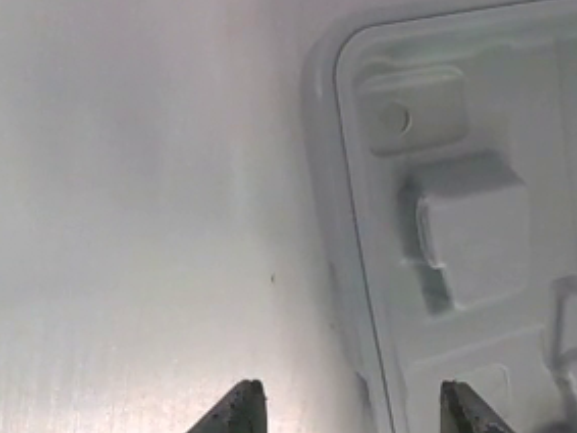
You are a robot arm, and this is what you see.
> the camera and pixel column 37, row 327 more than 100 millimeters apart? (Y/N)
Y.
> For this image, determine the depth of pixel column 227, row 264. I need it in millimeters. Digits only.
185
> Work out how far pixel column 139, row 395 is from the camera's viewpoint. I need it in millimeters. Digits only.
182
> Estimate how far from the lens pixel column 137, row 50 is. I need it in millimeters. Digits only.
175
> What's the distance to pixel column 74, row 382 from the camera position (millimeters)? Digits only.
177
> What is the depth value of pixel column 310, row 325 (millimeters)? Digits only.
193
> How far would I have to move to get from pixel column 74, row 382 to pixel column 37, row 327 in a straight line (millimeters)? Digits only.
15
